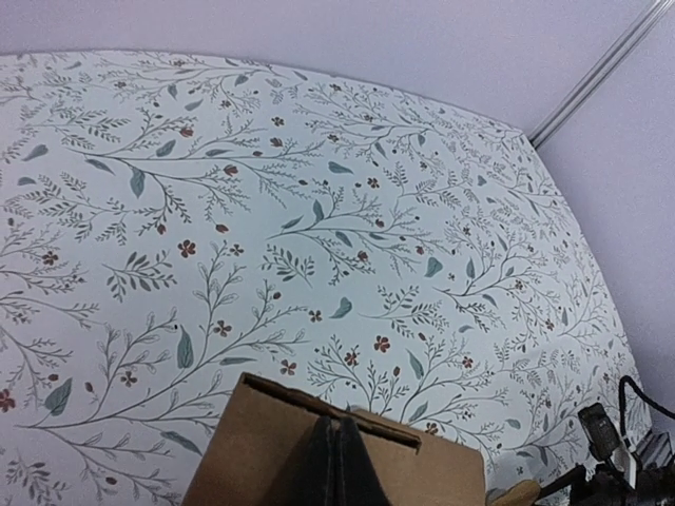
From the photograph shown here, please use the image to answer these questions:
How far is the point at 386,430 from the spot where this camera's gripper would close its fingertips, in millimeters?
15

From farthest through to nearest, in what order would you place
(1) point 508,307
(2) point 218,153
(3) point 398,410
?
(1) point 508,307 → (2) point 218,153 → (3) point 398,410

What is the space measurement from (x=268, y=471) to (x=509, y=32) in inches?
27.24

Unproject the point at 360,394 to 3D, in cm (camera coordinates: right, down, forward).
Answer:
(2.2, 12.7, 29.3)

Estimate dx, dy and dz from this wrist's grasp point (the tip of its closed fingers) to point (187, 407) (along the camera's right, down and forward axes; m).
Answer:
(-0.111, 0.067, 0.144)

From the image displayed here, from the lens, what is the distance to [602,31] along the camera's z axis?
1.635 feet

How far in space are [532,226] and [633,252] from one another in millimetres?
281

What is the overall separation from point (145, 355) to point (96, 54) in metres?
0.424

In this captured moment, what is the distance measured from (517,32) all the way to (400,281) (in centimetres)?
51.1

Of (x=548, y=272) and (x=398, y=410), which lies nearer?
(x=398, y=410)

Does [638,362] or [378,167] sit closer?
[378,167]

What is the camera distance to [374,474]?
0.213 ft

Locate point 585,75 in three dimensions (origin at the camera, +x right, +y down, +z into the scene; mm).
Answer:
(563, -386, 605)

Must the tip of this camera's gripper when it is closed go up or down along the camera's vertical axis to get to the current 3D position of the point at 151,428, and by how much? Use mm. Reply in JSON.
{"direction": "down", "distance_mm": 80}

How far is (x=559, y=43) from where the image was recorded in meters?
0.531

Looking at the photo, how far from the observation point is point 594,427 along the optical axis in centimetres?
24.1

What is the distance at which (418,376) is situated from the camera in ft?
1.056

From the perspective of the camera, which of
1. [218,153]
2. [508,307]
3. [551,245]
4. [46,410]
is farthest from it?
[551,245]

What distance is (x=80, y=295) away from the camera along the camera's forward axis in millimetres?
242

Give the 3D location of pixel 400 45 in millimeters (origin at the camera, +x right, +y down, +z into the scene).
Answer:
(107, -327, 513)

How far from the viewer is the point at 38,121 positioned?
0.297m

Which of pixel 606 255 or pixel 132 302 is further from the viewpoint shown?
pixel 606 255

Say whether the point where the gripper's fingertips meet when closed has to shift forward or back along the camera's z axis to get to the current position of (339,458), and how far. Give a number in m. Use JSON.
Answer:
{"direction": "back", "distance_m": 0.020}

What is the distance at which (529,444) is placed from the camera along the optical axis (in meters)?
0.324

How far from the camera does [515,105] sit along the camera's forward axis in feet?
2.218

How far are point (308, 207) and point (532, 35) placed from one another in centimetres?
54.0

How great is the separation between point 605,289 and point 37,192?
871mm
